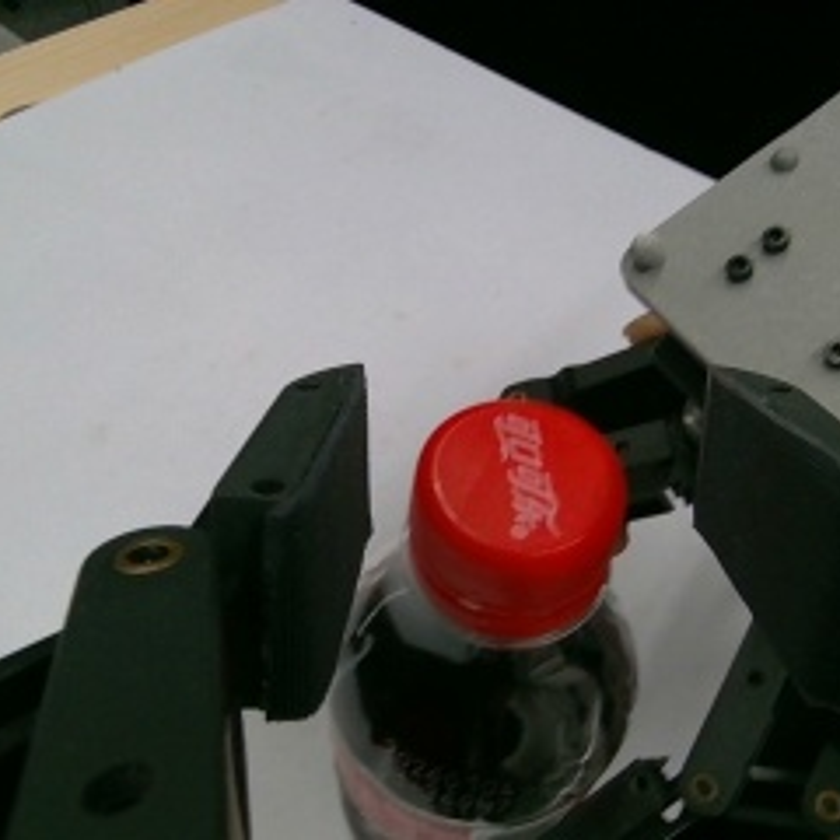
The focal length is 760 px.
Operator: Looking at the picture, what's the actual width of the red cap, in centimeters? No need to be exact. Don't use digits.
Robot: three centimetres
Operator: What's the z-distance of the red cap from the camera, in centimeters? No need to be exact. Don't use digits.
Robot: eleven centimetres
